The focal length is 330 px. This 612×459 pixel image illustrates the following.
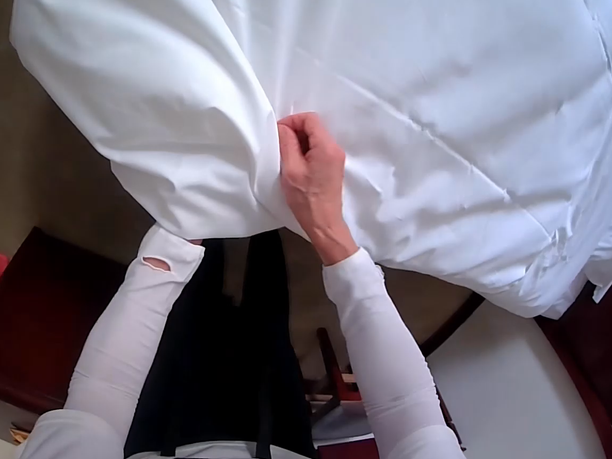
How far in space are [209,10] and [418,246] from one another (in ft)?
1.43

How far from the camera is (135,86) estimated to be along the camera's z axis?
0.759 feet

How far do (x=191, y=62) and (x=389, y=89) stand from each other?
225 mm

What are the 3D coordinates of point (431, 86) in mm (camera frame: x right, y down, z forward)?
(163, -168, 357)

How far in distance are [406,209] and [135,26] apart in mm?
398

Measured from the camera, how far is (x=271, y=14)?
0.867ft

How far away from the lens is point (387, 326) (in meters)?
0.31

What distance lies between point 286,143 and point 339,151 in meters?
0.05

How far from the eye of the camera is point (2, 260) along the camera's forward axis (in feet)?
2.80

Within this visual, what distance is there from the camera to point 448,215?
1.599ft

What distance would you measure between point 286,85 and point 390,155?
164 millimetres

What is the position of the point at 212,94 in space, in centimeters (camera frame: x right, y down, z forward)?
(-7.3, -11.1, 24.5)

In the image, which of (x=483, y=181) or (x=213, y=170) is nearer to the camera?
(x=213, y=170)

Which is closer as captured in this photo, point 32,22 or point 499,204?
point 32,22

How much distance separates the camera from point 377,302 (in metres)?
0.32

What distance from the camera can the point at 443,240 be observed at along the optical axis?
51.8 cm

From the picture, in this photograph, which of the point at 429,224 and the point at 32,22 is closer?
the point at 32,22

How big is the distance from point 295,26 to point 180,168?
17.9 cm

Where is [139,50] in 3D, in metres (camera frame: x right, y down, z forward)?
(-0.132, -0.151, 0.220)

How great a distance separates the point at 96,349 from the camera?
0.853 ft

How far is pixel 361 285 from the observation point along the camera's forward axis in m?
0.31
